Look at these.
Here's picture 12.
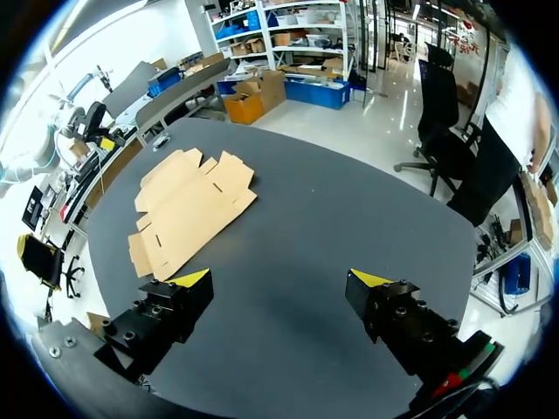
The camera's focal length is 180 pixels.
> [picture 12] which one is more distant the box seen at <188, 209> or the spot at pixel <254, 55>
spot at pixel <254, 55>
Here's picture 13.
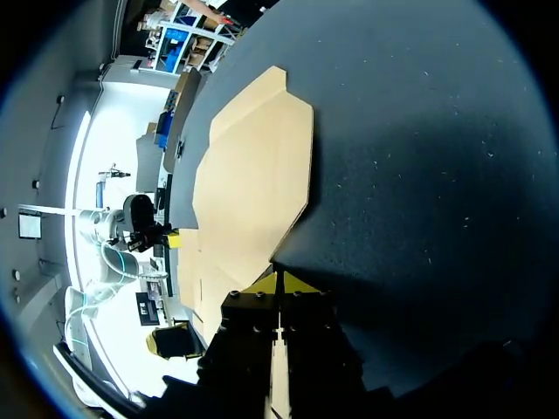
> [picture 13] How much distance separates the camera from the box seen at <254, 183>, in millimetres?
151
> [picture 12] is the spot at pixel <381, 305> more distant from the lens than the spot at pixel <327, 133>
No
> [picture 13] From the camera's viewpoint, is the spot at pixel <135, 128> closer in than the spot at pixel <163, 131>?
No
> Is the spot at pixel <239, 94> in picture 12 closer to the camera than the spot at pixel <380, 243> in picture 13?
No
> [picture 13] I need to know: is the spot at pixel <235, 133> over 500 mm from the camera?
No
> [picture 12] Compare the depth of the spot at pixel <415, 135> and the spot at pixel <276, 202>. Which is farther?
spot at pixel <415, 135>
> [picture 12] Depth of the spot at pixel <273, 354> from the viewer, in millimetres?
216
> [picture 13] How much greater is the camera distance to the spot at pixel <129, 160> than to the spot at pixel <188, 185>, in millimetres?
1914
